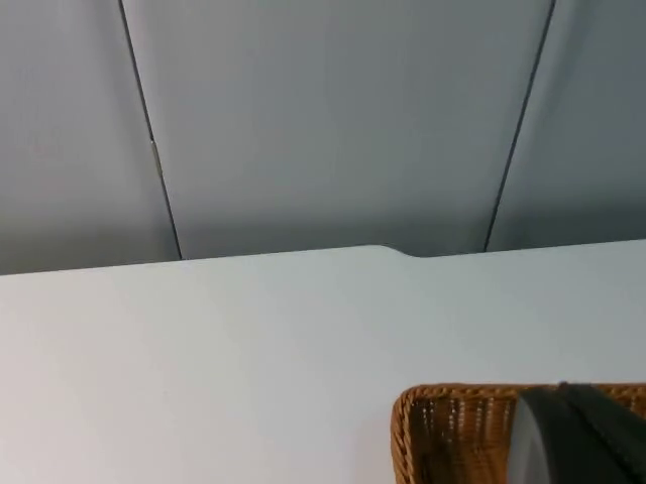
**Question:** Say the depth of point (x=436, y=187). (Unit: meters) Leave out the unit.
**Answer:** 0.782

**Question:** What's the range from the camera to point (x=430, y=254)? (Unit: meters) Leave out the unit.
**Answer:** 0.867

**Question:** How far do you reckon point (x=436, y=187) is from point (x=251, y=168)? (Unit: meters) Leave out the unit.
**Answer:** 0.233

**Question:** Point (x=320, y=146) is how far from the camera? (Unit: meters) Leave out the unit.
**Answer:** 0.724

